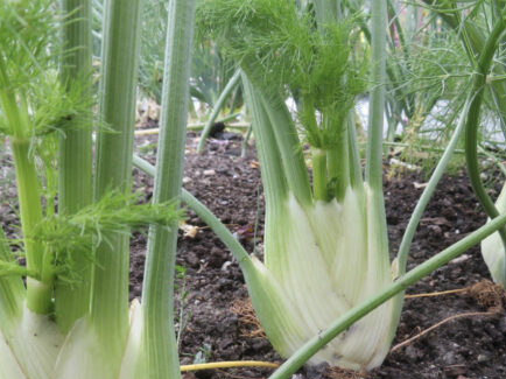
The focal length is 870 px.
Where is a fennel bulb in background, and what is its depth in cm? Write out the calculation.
Position in the image: (324, 275)
Edges: (315, 201), (336, 364)
Size in pixels = sqrt((336 - 315)**2 + (364 - 201)**2) = 164 px
Actual size ~ 11.3 cm
Distance = focal length * actual size / size in pixels = 870 * 11.3 / 164 = 59.9 cm
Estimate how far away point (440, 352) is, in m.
0.607
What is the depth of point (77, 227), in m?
0.385
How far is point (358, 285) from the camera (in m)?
0.596
